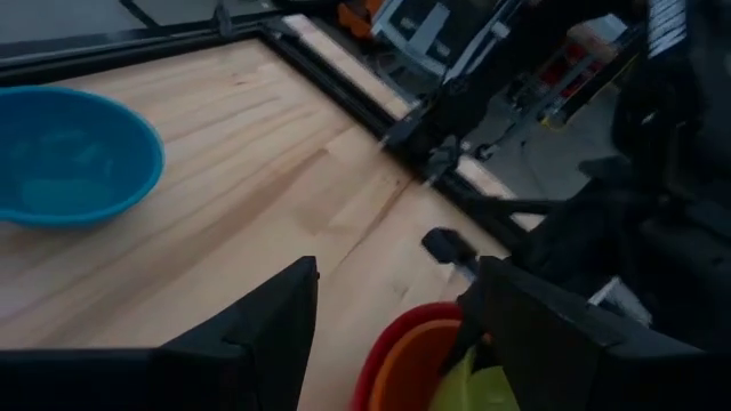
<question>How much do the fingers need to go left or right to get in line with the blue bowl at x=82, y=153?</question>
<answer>left: 29.4 centimetres</answer>
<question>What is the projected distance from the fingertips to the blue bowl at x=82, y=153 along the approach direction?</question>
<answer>26.2 centimetres</answer>
